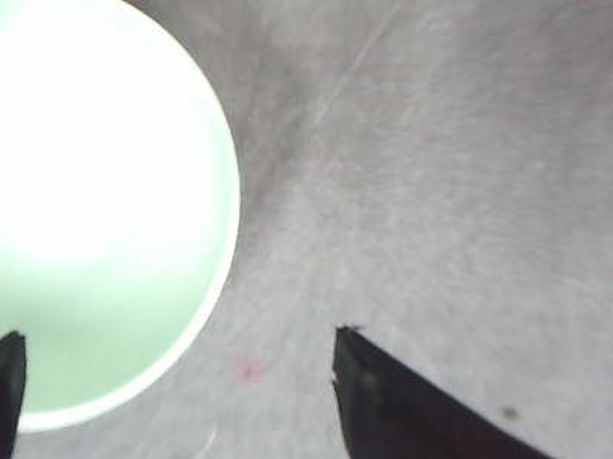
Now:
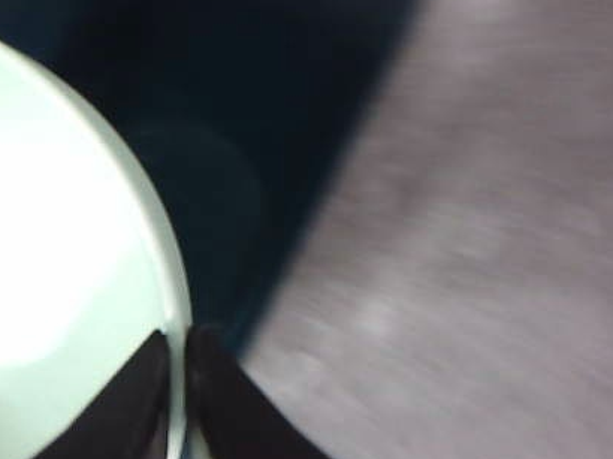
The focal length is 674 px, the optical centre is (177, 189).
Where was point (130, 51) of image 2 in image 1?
out of view
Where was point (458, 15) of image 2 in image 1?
out of view
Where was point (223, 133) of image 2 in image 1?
out of view
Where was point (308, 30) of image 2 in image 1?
out of view
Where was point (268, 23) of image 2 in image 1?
out of view
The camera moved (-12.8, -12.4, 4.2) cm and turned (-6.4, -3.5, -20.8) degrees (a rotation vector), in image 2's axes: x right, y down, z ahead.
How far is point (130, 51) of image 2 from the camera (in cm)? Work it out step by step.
In image 1: out of view, so can't triangulate
Depth ~ 23.8 cm
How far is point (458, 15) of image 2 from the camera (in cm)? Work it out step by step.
In image 1: out of view, so can't triangulate
Depth ~ 21.9 cm
